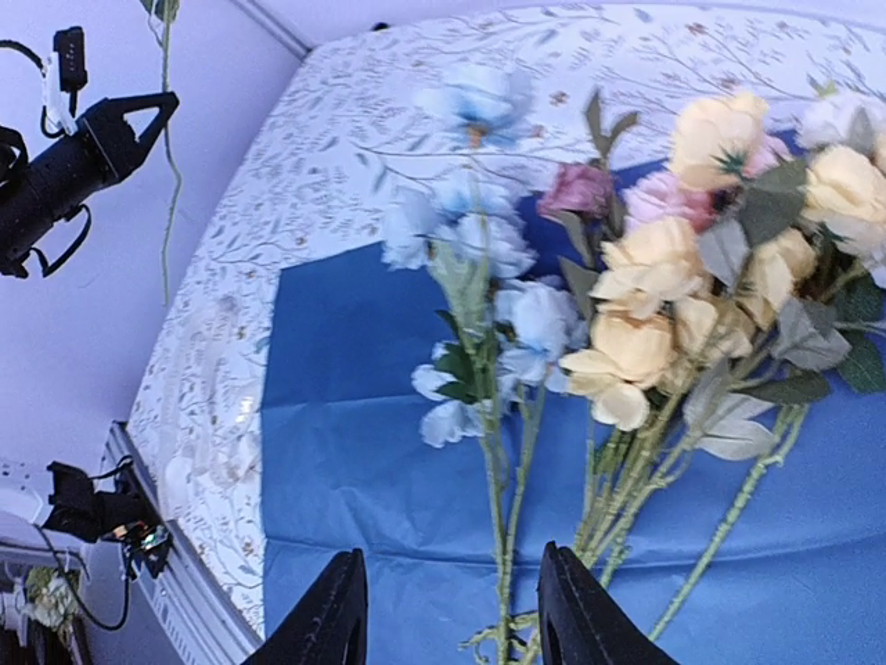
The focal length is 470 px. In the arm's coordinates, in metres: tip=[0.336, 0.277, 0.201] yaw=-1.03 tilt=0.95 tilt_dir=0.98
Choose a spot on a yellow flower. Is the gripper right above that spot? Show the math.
Yellow flower: pixel (717, 128)
Going straight down, the gripper lands at: (617, 524)
Error right in the image ≈ 0.098 m
Error up in the image ≈ 0.172 m
Image right, in the arm's axes = (cos(yaw), sin(yaw)) = (cos(-1.03), sin(-1.03)) = (0.515, -0.857)
Image up, in the arm's axes = (-sin(yaw), cos(yaw)) = (0.857, 0.515)
Move = error right · image right + error up · image up = 0.098 · (0.515, -0.857) + 0.172 · (0.857, 0.515) = (0.198, 0.005) m
Target = tip + move = (0.336, 0.277) + (0.198, 0.005) = (0.534, 0.282) m
Distance to move = √(0.198² + 0.005²) = 0.198 m
Lined up (within 0.02 m)? 0.198 ≥ 0.02, so no
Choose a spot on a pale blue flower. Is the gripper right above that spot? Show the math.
Pale blue flower: pixel (413, 220)
Going straight down, the gripper lands at: (617, 524)
Error right in the image ≈ -0.097 m
Error up in the image ≈ 0.199 m
Image right, in the arm's axes = (cos(yaw), sin(yaw)) = (cos(-1.03), sin(-1.03)) = (0.515, -0.857)
Image up, in the arm's axes = (-sin(yaw), cos(yaw)) = (0.857, 0.515)
Move = error right · image right + error up · image up = -0.097 · (0.515, -0.857) + 0.199 · (0.857, 0.515) = (0.121, 0.186) m
Target = tip + move = (0.336, 0.277) + (0.121, 0.186) = (0.457, 0.463) m
Distance to move = √(0.121² + 0.186²) = 0.222 m
Lined up (within 0.02 m)? 0.222 ≥ 0.02, so no
